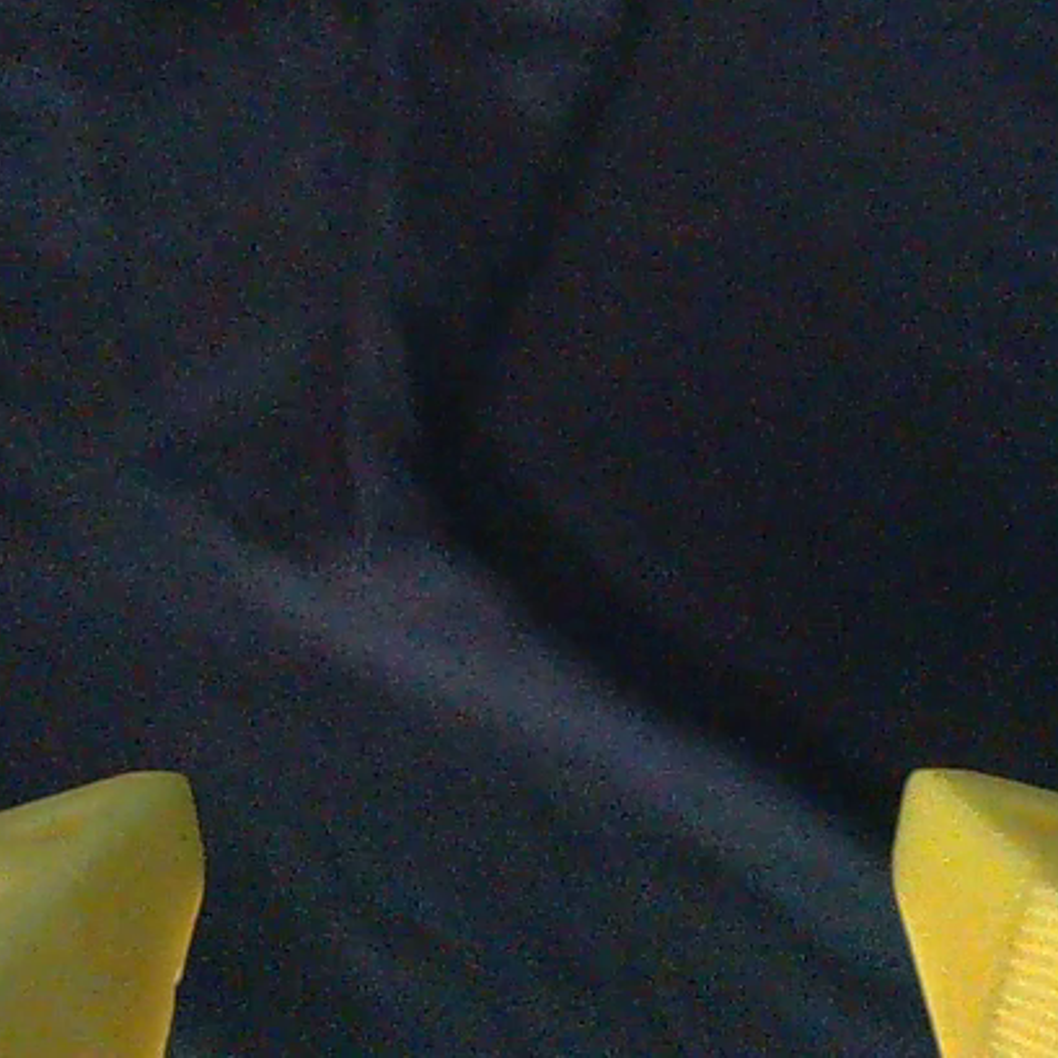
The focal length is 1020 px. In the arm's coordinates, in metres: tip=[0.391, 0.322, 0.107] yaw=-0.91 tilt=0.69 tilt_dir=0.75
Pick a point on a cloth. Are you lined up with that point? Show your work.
Cloth: pixel (477, 671)
Spot straight below the gripper: (580, 757)
Gap right in the picture ≈ -0.019 m
Gap up in the picture ≈ 0.015 m
Picture right, in the arm's axes = (cos(yaw), sin(yaw)) = (cos(-0.91), sin(-0.91)) = (0.614, -0.790)
Picture up, in the arm's axes = (-sin(yaw), cos(yaw)) = (0.790, 0.614)
Move = gap right × picture right + gap up × picture up = -0.019 × (0.614, -0.790) + 0.015 × (0.790, 0.614) = (0.000, 0.024) m
Target = tip + move = (0.391, 0.322) + (0.000, 0.024) = (0.391, 0.346) m
Length of the move = √(0.000² + 0.024²) = 0.024 m
Lined up (within 0.02 m)? 0.024 ≥ 0.02, so no
